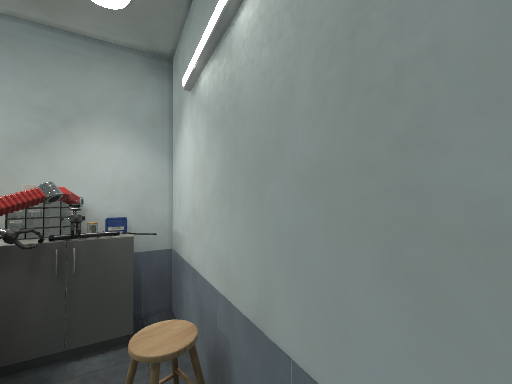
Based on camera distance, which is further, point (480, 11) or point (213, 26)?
point (213, 26)

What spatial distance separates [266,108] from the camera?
794 millimetres

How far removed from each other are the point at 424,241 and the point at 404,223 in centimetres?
4.0

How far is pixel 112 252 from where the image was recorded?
1696 mm

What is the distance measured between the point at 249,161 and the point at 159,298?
6.399 feet

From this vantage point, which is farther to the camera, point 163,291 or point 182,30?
point 163,291

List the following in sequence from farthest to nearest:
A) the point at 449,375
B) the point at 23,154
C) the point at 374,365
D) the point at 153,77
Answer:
the point at 153,77 > the point at 23,154 > the point at 374,365 > the point at 449,375

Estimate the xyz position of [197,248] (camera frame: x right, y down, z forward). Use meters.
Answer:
(-0.381, 0.368, 1.528)

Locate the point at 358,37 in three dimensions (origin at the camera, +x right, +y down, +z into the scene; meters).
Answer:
(0.211, -0.317, 0.482)

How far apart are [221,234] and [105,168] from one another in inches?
59.90

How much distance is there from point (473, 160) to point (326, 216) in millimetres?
286

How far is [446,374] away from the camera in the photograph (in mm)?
346

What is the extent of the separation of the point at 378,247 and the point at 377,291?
83 millimetres

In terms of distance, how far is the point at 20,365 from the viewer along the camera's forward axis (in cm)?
147.0

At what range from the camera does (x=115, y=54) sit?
2.133m

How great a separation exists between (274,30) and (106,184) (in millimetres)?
1943

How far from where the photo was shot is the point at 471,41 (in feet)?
1.063

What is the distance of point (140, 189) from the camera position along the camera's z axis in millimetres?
2185

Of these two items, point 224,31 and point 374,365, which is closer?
point 374,365

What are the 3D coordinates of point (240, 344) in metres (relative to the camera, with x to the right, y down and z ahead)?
(-0.063, 0.617, 0.949)

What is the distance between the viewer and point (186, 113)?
6.016 ft

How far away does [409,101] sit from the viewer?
39.4 centimetres

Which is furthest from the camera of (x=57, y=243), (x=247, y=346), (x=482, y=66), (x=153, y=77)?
(x=153, y=77)
